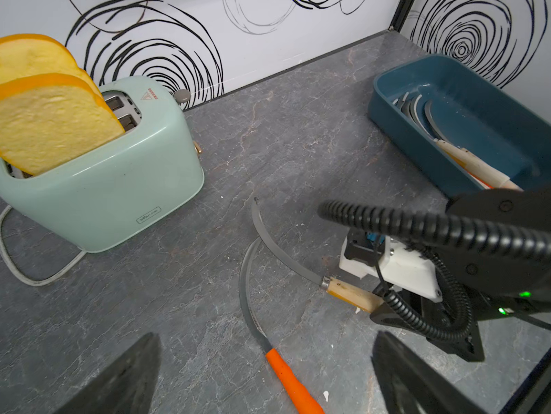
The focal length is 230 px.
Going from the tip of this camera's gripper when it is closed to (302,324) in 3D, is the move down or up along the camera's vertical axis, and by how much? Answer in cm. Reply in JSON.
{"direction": "down", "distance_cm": 11.1}

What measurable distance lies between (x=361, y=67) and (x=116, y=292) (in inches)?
29.17

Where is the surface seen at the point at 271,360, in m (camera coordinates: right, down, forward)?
(-0.006, 0.194, 0.311)

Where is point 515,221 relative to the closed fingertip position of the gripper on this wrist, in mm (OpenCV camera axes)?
(130, -44, 32)

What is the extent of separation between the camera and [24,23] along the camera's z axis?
330 mm

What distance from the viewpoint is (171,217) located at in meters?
0.404

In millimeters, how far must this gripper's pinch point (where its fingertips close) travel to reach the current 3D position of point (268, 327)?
268

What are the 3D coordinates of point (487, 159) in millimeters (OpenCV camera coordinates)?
(451, -94, 514)

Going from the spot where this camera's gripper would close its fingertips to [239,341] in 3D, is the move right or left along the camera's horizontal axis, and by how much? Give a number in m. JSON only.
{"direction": "left", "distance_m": 0.048}

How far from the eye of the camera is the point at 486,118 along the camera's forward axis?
1.771 feet

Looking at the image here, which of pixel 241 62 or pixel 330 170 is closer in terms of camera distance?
pixel 330 170

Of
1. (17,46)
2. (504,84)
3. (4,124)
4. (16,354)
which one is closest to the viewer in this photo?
(4,124)

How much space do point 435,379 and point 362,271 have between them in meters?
0.175

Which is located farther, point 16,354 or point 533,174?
point 533,174

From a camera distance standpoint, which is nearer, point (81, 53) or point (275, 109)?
point (81, 53)

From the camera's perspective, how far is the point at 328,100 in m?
0.576

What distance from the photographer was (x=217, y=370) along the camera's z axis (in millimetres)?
309

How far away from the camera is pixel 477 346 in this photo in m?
0.218

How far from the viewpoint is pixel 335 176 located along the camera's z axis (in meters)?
0.472

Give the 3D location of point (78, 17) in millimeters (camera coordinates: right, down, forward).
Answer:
(-316, -284, 359)

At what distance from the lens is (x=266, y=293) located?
1.179 ft

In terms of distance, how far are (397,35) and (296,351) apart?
87.5 centimetres

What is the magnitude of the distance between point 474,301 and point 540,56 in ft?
2.314

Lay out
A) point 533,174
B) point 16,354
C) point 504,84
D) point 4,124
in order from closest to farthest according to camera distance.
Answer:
point 4,124 < point 16,354 < point 533,174 < point 504,84

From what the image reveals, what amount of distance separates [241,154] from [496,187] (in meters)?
0.460

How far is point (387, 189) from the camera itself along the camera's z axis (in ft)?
1.530

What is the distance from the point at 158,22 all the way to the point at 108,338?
0.508 m
